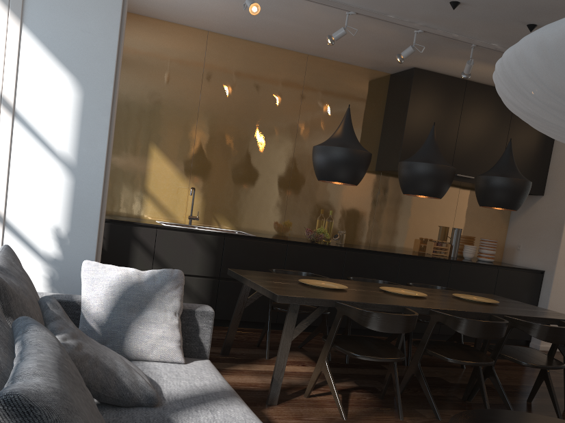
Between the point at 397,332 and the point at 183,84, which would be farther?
the point at 183,84

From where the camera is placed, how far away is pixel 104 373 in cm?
199

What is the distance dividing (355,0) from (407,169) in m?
1.35

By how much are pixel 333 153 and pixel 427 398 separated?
1718 millimetres

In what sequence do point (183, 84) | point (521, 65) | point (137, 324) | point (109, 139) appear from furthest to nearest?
point (183, 84), point (109, 139), point (137, 324), point (521, 65)

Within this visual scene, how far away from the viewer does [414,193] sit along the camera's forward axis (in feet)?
14.5

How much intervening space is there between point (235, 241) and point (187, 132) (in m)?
1.28

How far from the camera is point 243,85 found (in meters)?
6.27

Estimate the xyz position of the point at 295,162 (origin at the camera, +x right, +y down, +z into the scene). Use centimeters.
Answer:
(14, -52, 653)

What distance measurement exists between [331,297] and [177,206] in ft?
9.05

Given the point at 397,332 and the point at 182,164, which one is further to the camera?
the point at 182,164

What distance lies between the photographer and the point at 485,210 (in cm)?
745

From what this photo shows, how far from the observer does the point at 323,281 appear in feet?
14.7

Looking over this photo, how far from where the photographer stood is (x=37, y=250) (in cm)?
299

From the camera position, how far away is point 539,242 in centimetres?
708

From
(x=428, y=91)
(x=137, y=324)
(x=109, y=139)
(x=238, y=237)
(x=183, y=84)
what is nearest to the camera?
(x=137, y=324)

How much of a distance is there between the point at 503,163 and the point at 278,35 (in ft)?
8.15

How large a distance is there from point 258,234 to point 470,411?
392cm

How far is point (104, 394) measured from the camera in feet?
6.41

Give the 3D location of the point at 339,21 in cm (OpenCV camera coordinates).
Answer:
(47, -158, 529)

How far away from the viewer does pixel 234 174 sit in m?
6.29

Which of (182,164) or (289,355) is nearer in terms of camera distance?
(289,355)

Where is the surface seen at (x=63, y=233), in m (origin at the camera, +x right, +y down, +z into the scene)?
(-1.11, 0.11, 3.03)
